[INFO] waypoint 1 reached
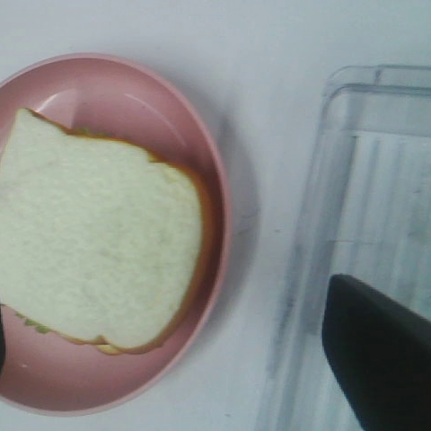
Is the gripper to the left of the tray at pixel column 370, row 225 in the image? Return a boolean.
true
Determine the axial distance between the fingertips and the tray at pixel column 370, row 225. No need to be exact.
approximately 0.11 metres
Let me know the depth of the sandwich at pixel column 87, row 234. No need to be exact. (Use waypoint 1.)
approximately 0.23 metres
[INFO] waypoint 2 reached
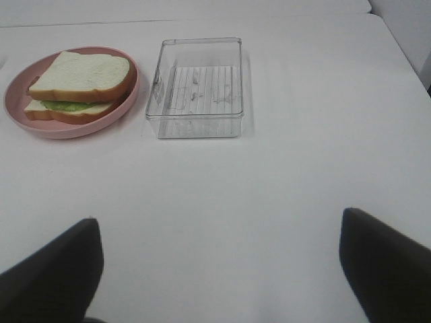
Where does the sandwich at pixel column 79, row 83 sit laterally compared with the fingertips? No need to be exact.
0.19 metres to the left
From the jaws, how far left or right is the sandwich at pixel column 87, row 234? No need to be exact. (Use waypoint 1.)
0.03 metres to the left
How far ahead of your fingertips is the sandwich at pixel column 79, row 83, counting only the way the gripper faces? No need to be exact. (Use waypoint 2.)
approximately 0.39 metres
